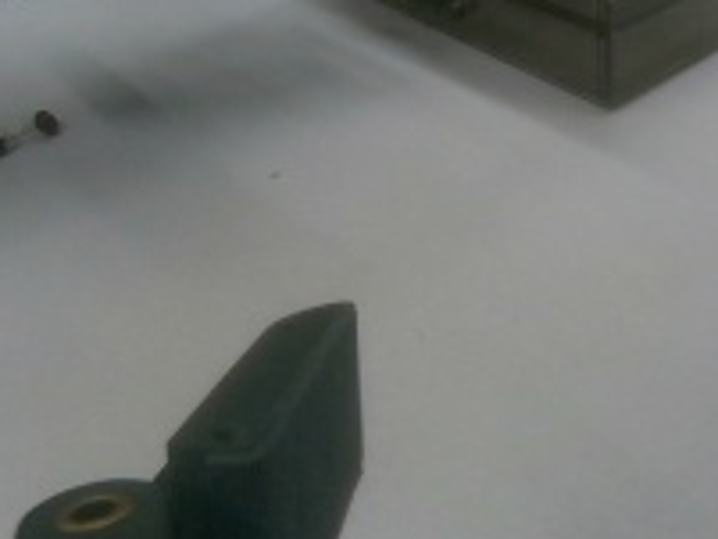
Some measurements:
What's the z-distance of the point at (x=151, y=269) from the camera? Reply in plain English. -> Seen from the camera, the point at (x=151, y=269) lies at a depth of 31.2 centimeters.
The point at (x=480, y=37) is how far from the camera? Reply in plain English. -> The camera sees the point at (x=480, y=37) at a depth of 37.6 centimeters.
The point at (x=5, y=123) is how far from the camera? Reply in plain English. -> Along the camera's viewing axis, the point at (x=5, y=123) is 41.7 centimeters out.
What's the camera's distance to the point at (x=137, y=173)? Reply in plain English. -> In this image, the depth of the point at (x=137, y=173) is roughly 36.2 centimeters.
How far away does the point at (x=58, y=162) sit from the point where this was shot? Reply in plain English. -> From the viewpoint of this photo, the point at (x=58, y=162) is 38.1 centimeters away.
